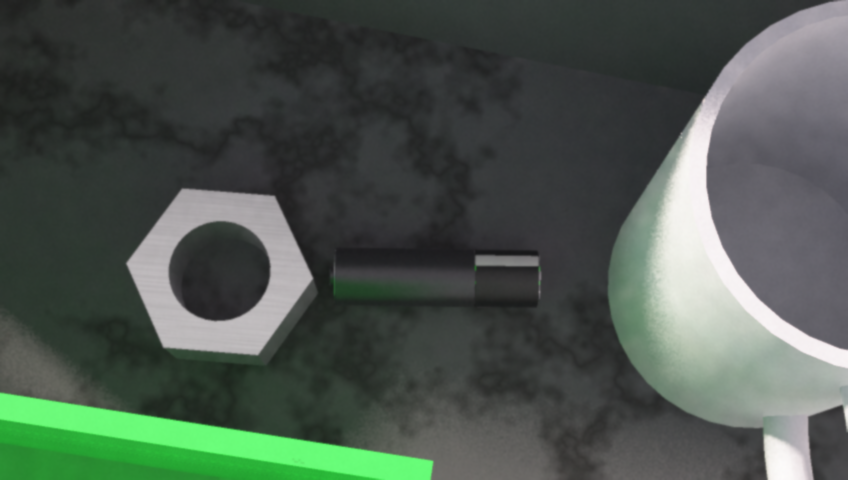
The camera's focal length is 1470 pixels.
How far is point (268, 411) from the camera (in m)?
0.363
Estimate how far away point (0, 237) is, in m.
0.371
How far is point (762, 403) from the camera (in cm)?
31.7
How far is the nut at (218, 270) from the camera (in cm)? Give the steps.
Actual size ≈ 4.7 cm
Endpoints: (181, 191), (263, 365)
Size in the image = √((263 - 181)² + (365 - 191)²) = 192 px
Distance = focal length · actual size / size in the image = 1470 · 4.7 / 192 = 36.0 cm
